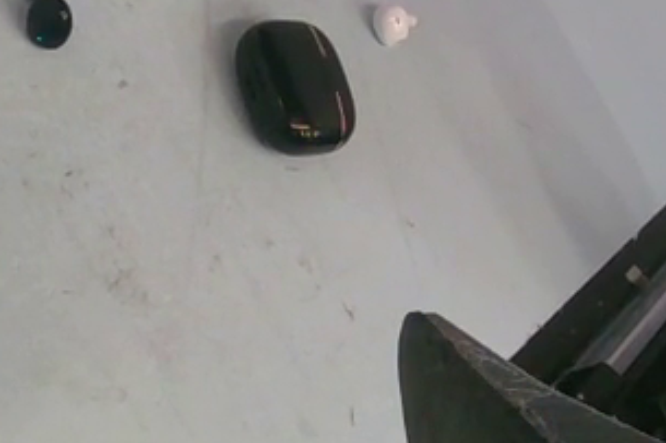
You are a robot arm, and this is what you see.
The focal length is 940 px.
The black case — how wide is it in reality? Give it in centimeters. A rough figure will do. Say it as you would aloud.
four centimetres
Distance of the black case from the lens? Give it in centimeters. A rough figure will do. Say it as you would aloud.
thirty-five centimetres
